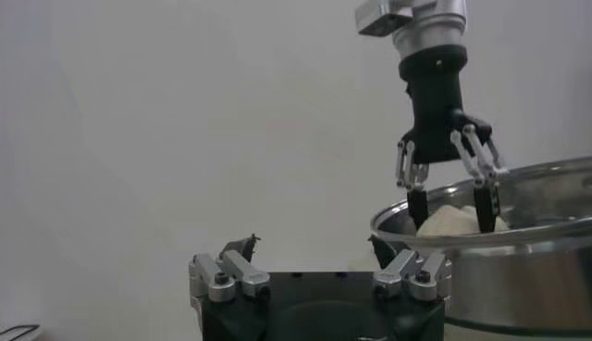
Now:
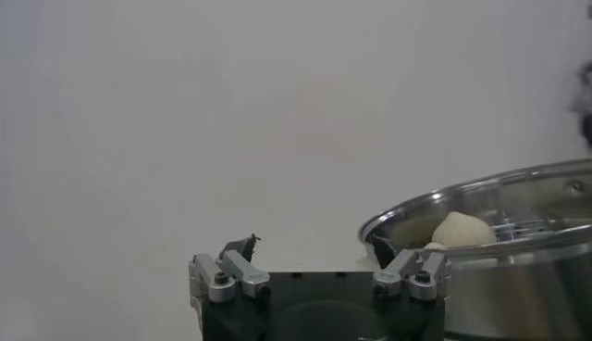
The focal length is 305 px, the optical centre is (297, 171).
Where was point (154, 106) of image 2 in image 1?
[170, 94]
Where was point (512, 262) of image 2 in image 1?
[530, 250]
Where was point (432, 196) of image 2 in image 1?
[447, 190]
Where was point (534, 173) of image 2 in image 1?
[554, 169]
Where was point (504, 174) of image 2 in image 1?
[524, 169]
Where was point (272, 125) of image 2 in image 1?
[286, 116]
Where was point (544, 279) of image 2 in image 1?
[562, 268]
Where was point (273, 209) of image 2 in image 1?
[284, 200]
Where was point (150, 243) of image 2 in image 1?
[163, 229]
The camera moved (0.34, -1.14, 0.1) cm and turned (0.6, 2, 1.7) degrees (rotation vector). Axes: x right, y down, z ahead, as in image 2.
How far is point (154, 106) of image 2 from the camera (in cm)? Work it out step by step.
Same point in image 1: (170, 94)
Lens distortion: small
Without the rotation = (170, 94) rotated by (-0.6, -2, -1.7) degrees = (155, 100)
Shift in y = 100 - 106 = -6 px, too small to triangulate
Estimated depth ≈ 64.7 cm
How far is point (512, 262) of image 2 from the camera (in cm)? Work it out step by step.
Same point in image 1: (530, 250)
Lens distortion: small
Without the rotation = (530, 250) rotated by (-0.6, -2, -1.7) degrees = (516, 245)
Shift in y = 245 - 262 = -17 px
Pixels from centre = 245 - 171 = 74 px
Depth = (focal length * move down - pixels from centre * move ahead) / shift = (305 * (-1.14) - 74 * 0.1) / (-17) = (-347.7 - 7.4) / (-17) = -355.1 / (-17) = 20.9 cm
